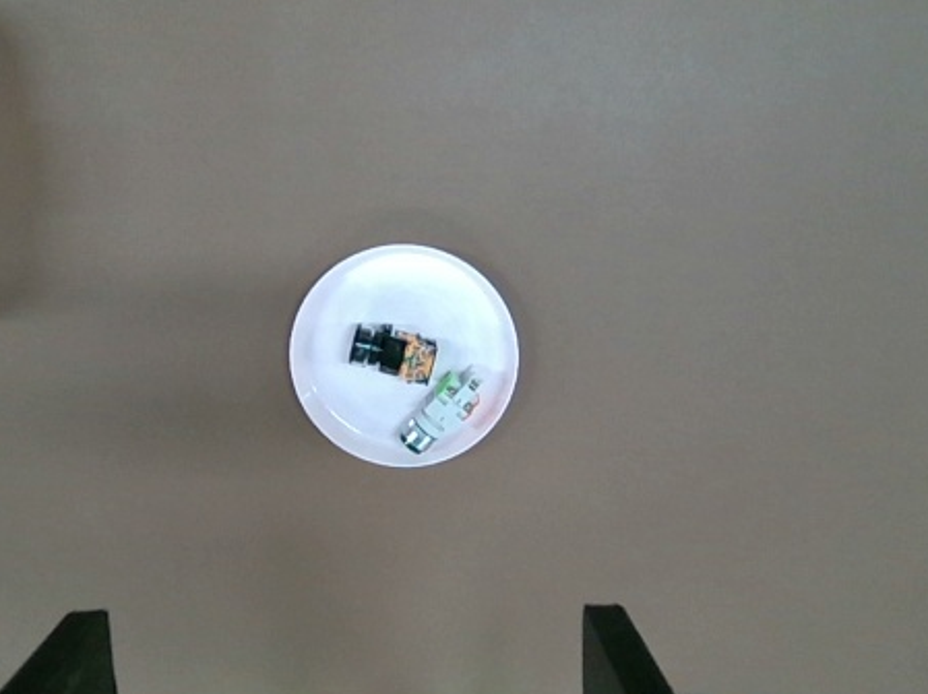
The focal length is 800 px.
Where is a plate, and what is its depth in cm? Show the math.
Pixel: (420, 288)
Edges: (290, 355), (517, 355)
Apparent span = 517 − 290 = 227 px
Physical span ≈ 18.4 cm
Distance from the camera = focal length × physical span / apparent span = 800 × 18.4 / 227 = 64.8 cm
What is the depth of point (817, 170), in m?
0.61
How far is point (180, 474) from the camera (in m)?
0.70
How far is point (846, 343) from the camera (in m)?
0.64
